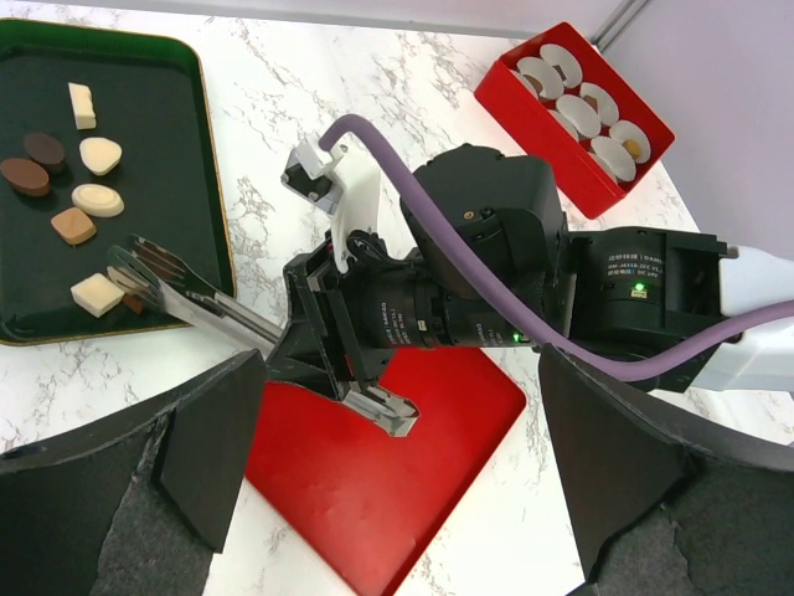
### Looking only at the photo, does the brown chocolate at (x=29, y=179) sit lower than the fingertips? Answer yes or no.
no

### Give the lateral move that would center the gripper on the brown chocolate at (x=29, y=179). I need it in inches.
left 12.0 inches

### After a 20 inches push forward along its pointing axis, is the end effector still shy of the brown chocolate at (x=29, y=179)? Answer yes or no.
no

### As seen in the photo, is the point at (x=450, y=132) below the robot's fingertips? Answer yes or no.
no

